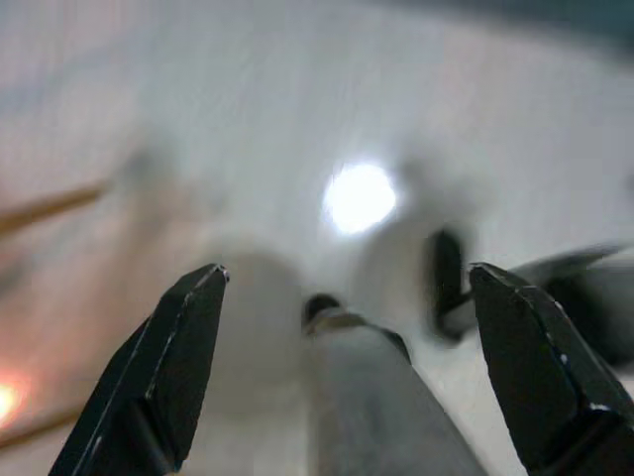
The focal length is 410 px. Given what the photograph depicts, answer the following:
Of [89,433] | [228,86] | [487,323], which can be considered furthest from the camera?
[228,86]

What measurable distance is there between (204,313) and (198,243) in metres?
0.534

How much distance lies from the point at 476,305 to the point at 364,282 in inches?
20.76

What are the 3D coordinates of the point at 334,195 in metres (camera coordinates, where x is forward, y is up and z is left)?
(0.611, 0.062, -0.021)

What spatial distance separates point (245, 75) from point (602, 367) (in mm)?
580

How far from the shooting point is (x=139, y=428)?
69 mm

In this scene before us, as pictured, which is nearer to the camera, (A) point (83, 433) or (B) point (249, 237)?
(A) point (83, 433)

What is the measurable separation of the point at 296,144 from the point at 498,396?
541 millimetres

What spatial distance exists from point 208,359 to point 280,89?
21.38 inches

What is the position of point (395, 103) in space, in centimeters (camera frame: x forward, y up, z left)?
(60.7, 20.1, -11.3)

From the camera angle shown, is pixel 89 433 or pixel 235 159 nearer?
pixel 89 433

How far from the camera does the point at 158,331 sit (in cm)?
7.6

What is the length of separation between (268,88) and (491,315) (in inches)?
21.45

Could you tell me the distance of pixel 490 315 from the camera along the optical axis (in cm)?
10.0

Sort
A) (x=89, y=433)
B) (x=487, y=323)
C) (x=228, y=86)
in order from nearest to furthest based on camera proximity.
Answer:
(x=89, y=433) → (x=487, y=323) → (x=228, y=86)

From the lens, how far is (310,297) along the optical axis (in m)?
0.625

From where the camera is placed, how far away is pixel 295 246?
616mm

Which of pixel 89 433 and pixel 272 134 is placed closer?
pixel 89 433

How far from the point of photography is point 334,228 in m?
0.618

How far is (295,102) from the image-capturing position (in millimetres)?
588

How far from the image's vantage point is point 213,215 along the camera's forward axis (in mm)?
602

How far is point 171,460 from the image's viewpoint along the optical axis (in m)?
0.076

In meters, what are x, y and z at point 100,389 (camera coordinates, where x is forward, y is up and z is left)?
(0.068, -0.026, 0.037)
